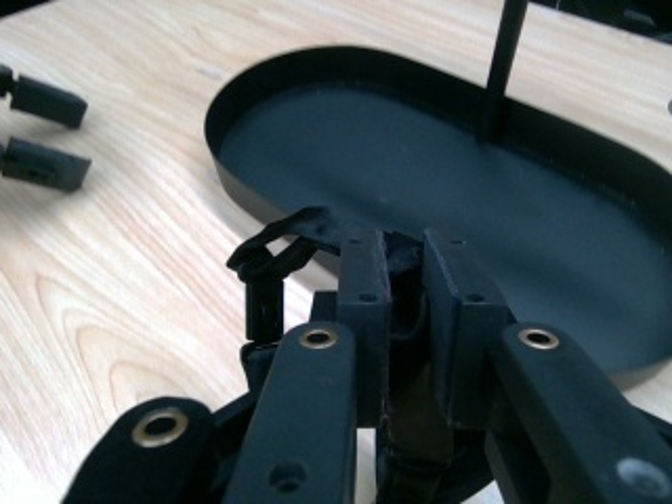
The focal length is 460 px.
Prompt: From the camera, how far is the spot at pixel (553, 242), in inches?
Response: 9.4 in

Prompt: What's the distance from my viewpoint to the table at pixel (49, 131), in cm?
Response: 33.1 cm

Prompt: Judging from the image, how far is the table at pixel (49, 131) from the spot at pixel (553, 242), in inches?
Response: 13.4 in

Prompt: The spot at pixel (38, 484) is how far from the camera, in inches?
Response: 7.3 in

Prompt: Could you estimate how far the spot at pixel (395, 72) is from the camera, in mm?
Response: 319 mm

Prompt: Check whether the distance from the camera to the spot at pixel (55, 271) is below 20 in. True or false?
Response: true

